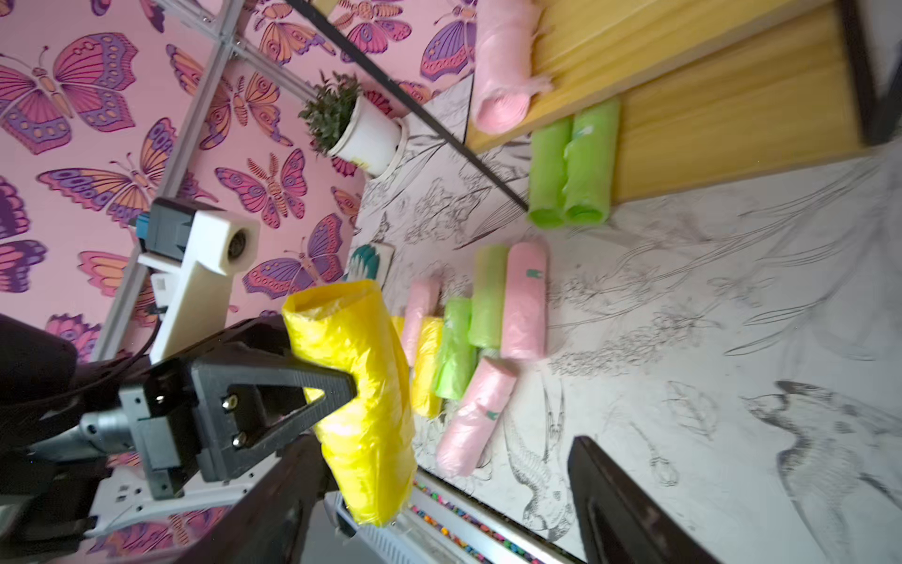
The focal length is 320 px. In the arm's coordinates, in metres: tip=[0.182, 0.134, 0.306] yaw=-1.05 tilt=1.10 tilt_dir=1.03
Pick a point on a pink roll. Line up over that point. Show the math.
Pink roll: at (468, 433)
Where the gripper would land: (674, 441)
Gap right in the picture ≈ -0.204 m
Gap up in the picture ≈ 0.005 m
Picture right, in the arm's axes = (cos(yaw), sin(yaw)) = (cos(-1.05), sin(-1.05)) = (0.498, -0.867)
Picture up, in the arm's axes = (-sin(yaw), cos(yaw)) = (0.867, 0.498)
Move = gap right · picture right + gap up · picture up = -0.204 · (0.498, -0.867) + 0.005 · (0.867, 0.498) = (-0.097, 0.179) m
Goal = tip + move = (0.182, 0.134) + (-0.097, 0.179) = (0.085, 0.313) m
Distance to move = √((-0.097)² + 0.179²) = 0.204 m
Lined up before the move (within 0.02 m)? 0.204 ≥ 0.02, so no
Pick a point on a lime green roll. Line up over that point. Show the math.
Lime green roll: at (455, 353)
Where the gripper would land: (674, 441)
Gap right in the picture ≈ -0.224 m
Gap up in the picture ≈ 0.101 m
Picture right, in the arm's axes = (cos(yaw), sin(yaw)) = (cos(-1.05), sin(-1.05)) = (0.498, -0.867)
Picture up, in the arm's axes = (-sin(yaw), cos(yaw)) = (0.867, 0.498)
Move = gap right · picture right + gap up · picture up = -0.224 · (0.498, -0.867) + 0.101 · (0.867, 0.498) = (-0.024, 0.245) m
Goal = tip + move = (0.182, 0.134) + (-0.024, 0.245) = (0.158, 0.379) m
Distance to move = √((-0.024)² + 0.245²) = 0.246 m
Lined up before the move (within 0.02 m)? 0.246 ≥ 0.02, so no
